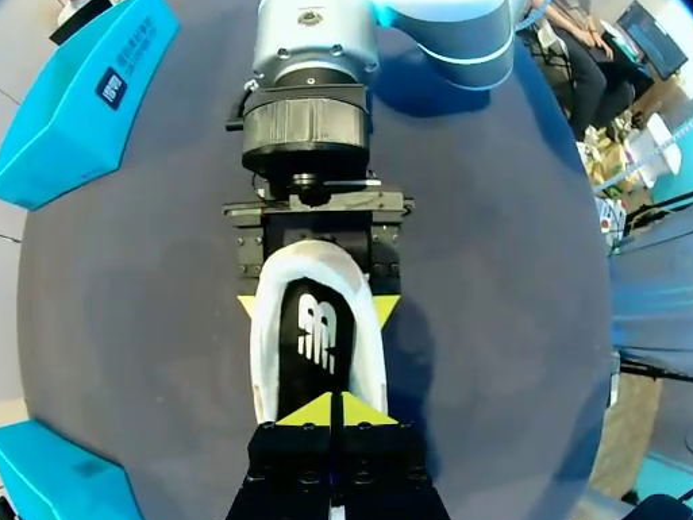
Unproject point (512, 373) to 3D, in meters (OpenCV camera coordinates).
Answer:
(0.168, 0.109, 0.234)

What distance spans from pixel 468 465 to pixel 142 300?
1.280 ft

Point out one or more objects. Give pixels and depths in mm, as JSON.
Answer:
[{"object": "black insole", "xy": [315, 338], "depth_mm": 209}]

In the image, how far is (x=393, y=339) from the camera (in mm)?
244

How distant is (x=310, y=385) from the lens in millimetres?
201

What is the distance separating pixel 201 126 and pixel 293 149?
26.6 cm

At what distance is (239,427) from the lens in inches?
9.01

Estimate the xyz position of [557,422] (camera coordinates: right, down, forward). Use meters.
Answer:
(0.244, 0.177, 0.220)

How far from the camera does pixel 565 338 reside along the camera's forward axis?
23.8cm

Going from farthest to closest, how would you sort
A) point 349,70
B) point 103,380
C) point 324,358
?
point 103,380
point 324,358
point 349,70

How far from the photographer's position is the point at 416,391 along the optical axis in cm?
23.4

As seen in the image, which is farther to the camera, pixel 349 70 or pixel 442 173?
pixel 442 173

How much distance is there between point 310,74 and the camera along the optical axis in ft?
0.510

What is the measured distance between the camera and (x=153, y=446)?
220 mm

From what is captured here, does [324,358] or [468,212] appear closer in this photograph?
[324,358]

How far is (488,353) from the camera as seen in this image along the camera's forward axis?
0.239m

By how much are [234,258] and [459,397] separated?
0.833 ft

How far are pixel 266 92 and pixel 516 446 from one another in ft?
1.268
